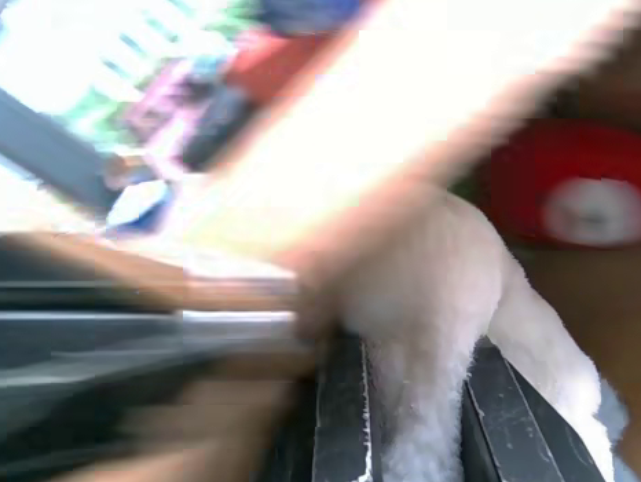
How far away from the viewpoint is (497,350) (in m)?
0.076

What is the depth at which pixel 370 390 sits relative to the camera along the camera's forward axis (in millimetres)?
71

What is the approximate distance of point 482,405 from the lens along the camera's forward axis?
66mm

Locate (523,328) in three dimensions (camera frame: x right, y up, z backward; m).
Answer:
(0.037, -0.016, -0.095)

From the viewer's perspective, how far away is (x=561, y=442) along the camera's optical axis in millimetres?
61

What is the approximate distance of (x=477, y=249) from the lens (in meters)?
0.084

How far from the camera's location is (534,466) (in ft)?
0.192

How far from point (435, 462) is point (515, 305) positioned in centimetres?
3.9

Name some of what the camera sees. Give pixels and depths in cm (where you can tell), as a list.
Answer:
- small pale grey plush toy (433, 287): 7.8 cm
- red plush toy (634, 182)

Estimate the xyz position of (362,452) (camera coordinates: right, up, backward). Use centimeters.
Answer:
(0.5, -2.4, -6.0)

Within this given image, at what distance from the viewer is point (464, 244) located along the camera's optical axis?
0.083m

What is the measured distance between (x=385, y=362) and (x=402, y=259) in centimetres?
1.5

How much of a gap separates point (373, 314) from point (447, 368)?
1.4cm

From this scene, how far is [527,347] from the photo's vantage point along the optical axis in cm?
9.4

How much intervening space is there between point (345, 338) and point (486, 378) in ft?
0.069
